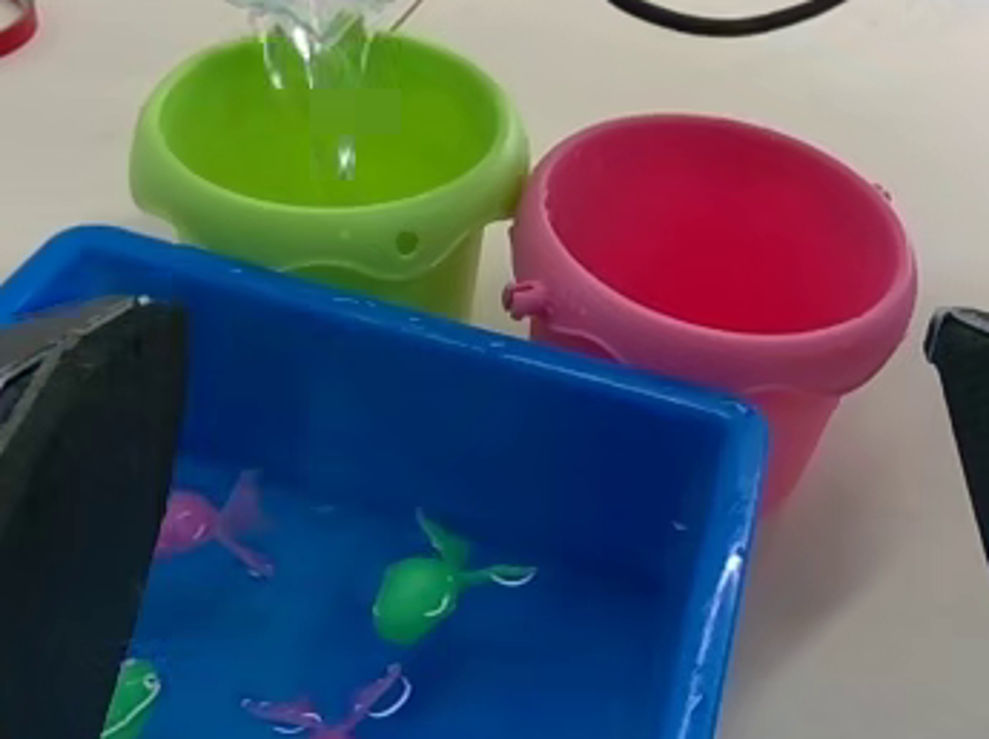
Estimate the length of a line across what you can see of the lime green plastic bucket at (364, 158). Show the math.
Real size ≈ 10.3 cm
Endpoints: (151, 100), (513, 199)
Size in pixels = √((513 − 151)² + (199 − 100)²) = 375 px
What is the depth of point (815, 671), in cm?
28.0
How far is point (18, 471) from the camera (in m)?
0.066
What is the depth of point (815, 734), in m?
0.265
